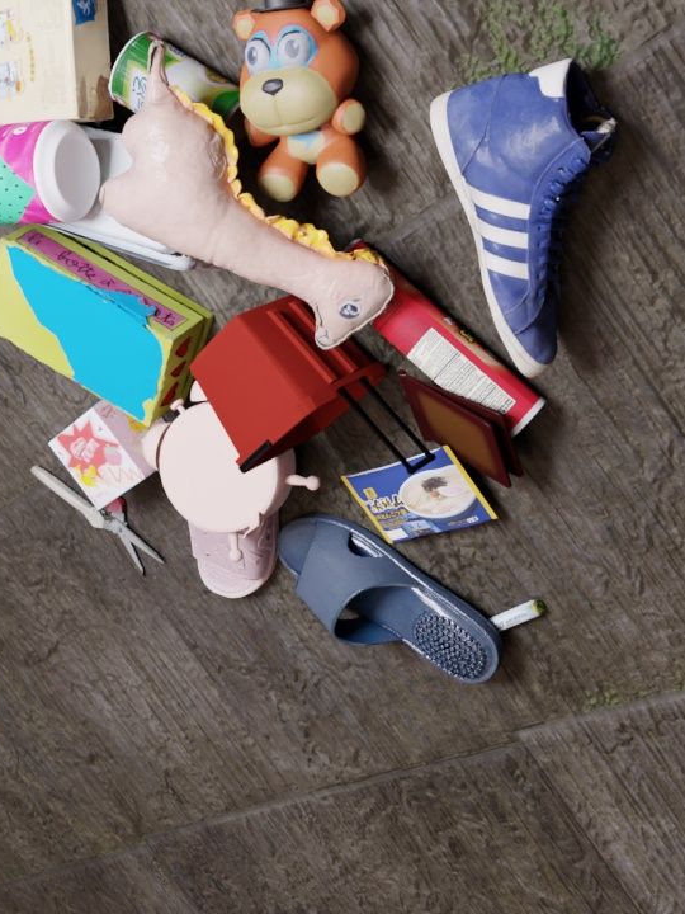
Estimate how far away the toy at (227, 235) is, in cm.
96.2
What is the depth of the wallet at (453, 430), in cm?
102.2
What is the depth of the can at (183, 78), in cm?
102.6
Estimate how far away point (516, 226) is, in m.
0.843
